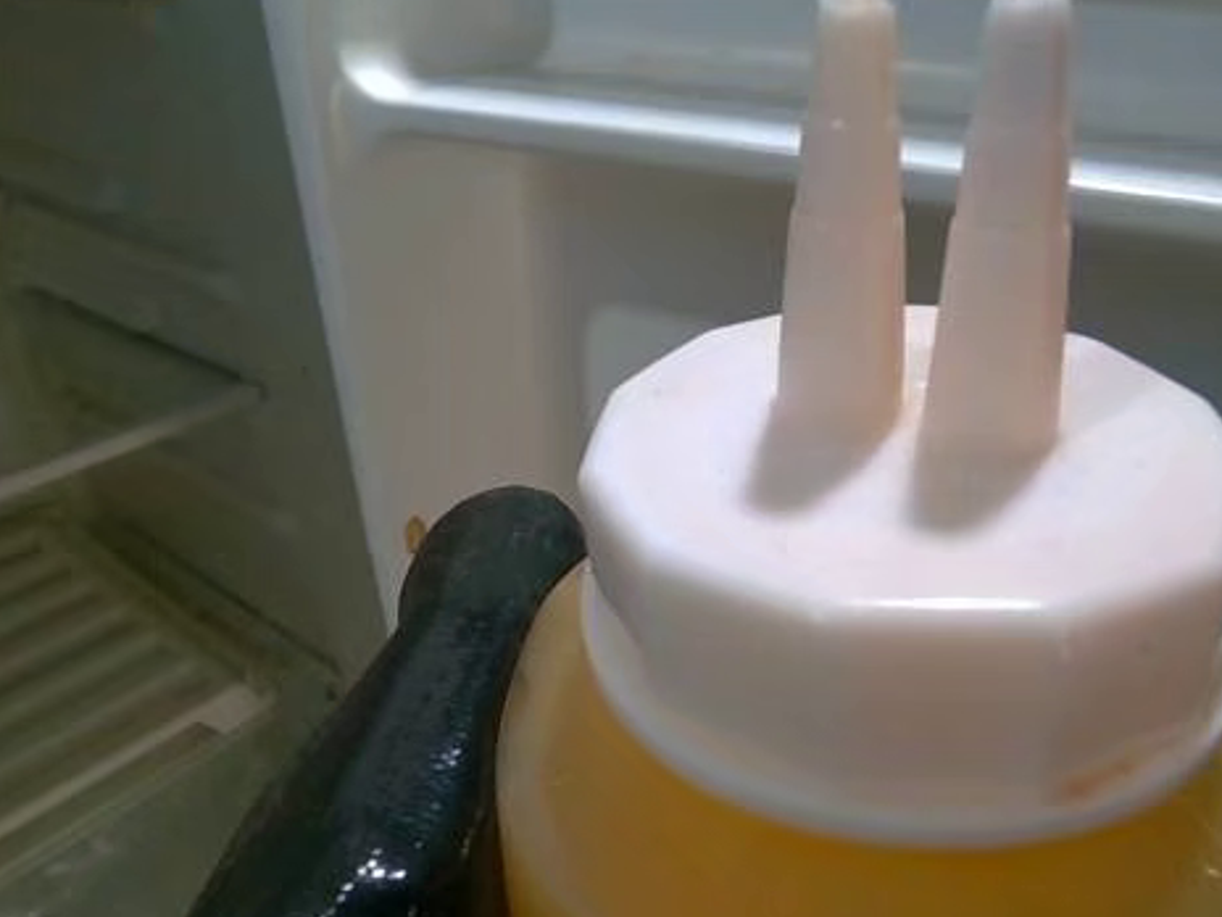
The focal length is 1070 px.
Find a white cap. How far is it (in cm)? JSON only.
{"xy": [917, 552], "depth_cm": 5.6}
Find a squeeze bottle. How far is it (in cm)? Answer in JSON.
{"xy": [899, 847], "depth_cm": 5.4}
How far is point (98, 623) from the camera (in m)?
0.623
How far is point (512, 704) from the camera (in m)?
0.065
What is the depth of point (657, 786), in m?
0.057
